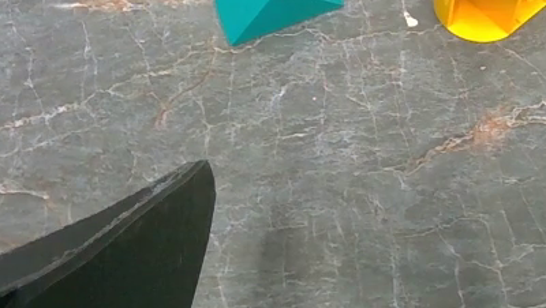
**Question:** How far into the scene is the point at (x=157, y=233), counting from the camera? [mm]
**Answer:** 121

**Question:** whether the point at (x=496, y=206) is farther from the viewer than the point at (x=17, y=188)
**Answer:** no

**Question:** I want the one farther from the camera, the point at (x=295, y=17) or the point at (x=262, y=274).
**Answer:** point at (x=295, y=17)

